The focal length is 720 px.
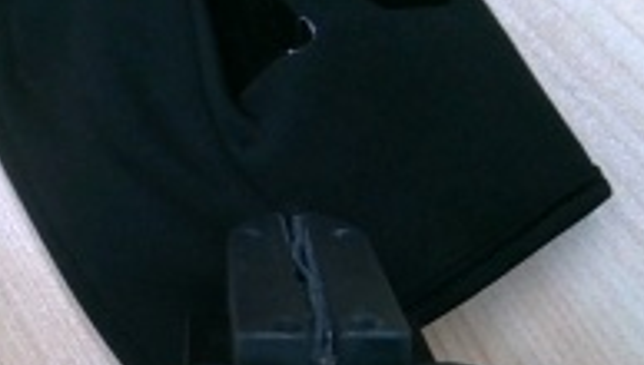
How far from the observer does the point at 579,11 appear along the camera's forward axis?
0.509 ft

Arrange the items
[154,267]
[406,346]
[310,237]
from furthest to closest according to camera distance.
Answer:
[154,267], [310,237], [406,346]

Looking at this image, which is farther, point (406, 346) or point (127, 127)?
point (127, 127)

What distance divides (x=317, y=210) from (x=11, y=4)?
82 millimetres

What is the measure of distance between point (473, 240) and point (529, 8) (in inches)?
2.10

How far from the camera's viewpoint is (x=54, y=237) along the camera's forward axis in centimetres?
14.4

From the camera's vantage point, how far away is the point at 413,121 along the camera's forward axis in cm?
13.4

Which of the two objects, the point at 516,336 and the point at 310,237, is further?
the point at 516,336

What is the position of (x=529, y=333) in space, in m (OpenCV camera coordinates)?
(0.039, 0.029, 0.142)

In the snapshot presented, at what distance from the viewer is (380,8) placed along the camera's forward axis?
0.463 ft

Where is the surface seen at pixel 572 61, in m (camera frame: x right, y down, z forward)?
(0.049, -0.024, 0.153)

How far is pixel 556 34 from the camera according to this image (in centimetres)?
15.4

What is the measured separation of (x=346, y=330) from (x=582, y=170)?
7.9cm

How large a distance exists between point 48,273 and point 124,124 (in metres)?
0.04

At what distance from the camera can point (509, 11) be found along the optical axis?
6.13 inches

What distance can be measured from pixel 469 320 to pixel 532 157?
33mm

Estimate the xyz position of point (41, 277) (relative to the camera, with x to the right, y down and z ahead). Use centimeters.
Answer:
(-6.0, 2.0, 14.6)

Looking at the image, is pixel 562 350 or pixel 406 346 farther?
pixel 562 350

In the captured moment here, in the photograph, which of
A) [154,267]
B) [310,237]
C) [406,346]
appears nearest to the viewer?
[406,346]

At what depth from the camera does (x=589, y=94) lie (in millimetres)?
151

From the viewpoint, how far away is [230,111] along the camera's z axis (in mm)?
134

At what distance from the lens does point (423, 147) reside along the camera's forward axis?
130 millimetres
